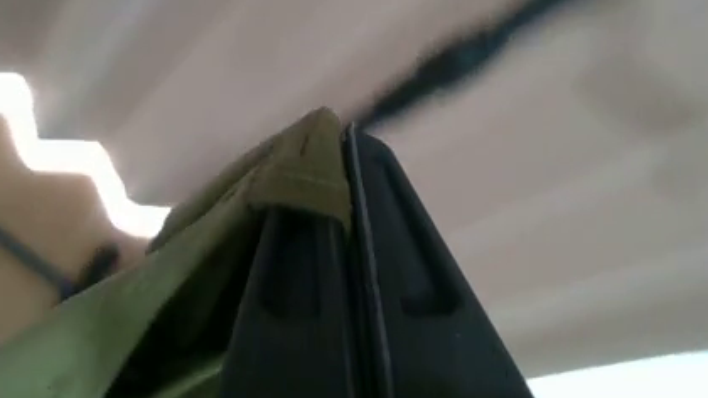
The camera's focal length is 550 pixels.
The z-distance from the camera to the spot at (100,108) is 80.7cm.
Seen from the camera, the spot at (186,130) lies at a depth of 80.6cm.
The photo places the spot at (304,85) at a depth of 70.7cm.
